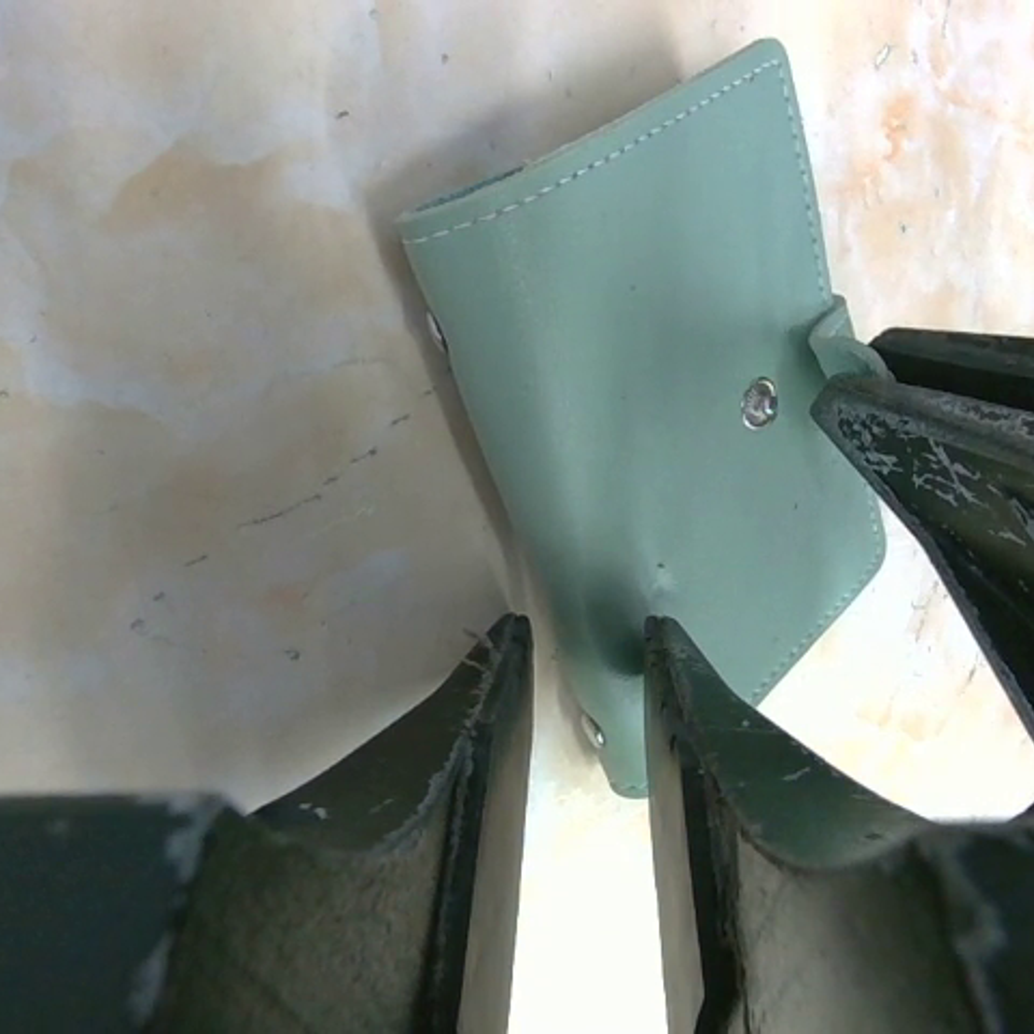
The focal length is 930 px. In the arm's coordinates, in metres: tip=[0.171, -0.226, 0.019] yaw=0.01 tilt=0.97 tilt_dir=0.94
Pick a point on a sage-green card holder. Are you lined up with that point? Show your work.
Sage-green card holder: at (623, 270)
Where the gripper would land if lowered vertically: (583, 637)
Gap right in the picture ~ -0.004 m
Gap up in the picture ~ 0.056 m
Picture right, in the arm's axes = (cos(yaw), sin(yaw)) = (cos(0.01), sin(0.01)) = (1.000, 0.010)
Picture up, in the arm's axes = (-sin(yaw), cos(yaw)) = (-0.010, 1.000)
Move = gap right * picture right + gap up * picture up = -0.004 * (1.000, 0.010) + 0.056 * (-0.010, 1.000) = (-0.005, 0.056) m
New position = tip + move = (0.171, -0.226) + (-0.005, 0.056) = (0.166, -0.170) m
Length of the move = sqrt((-0.005)**2 + 0.056**2) = 0.056 m
Lined up (within 0.02 m)? 0.056 >= 0.02, so no
